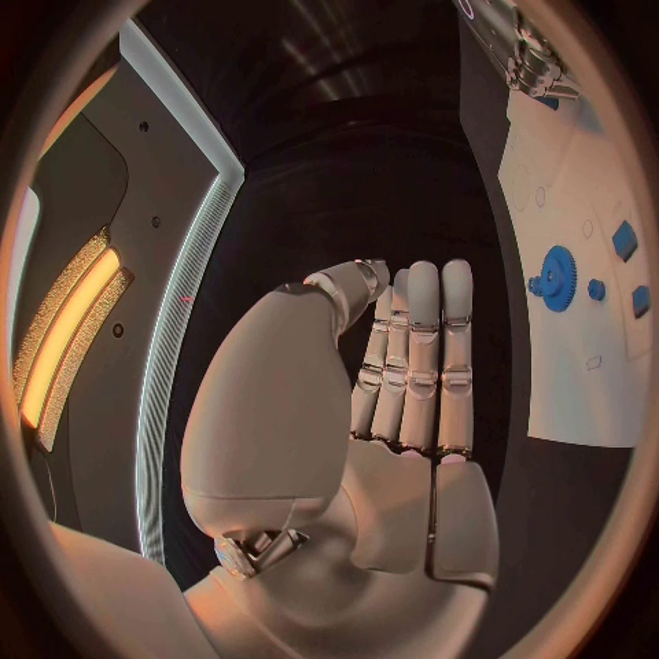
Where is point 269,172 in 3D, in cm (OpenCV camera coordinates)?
(-57.5, -117.4, 143.4)

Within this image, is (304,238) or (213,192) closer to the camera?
(304,238)

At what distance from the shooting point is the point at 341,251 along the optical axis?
0.897 m

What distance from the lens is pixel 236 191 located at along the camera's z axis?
1.673m

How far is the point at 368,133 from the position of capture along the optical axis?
106.1cm

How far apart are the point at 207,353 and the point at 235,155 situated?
176.0 cm

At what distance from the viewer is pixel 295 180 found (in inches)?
47.94

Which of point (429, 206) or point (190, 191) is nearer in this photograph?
point (429, 206)

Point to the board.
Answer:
(577, 386)

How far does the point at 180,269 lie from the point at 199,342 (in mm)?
651

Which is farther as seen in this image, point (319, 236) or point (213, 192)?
point (213, 192)

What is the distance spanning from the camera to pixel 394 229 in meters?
0.809

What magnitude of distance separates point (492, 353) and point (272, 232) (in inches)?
51.52

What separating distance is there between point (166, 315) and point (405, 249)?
1.842 metres

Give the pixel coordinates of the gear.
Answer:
(556, 275)

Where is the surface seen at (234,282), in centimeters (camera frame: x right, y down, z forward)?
(-69.3, -27.7, 120.0)

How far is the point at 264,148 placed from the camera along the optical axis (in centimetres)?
152.2

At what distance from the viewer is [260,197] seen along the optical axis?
1369 millimetres

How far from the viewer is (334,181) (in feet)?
3.437
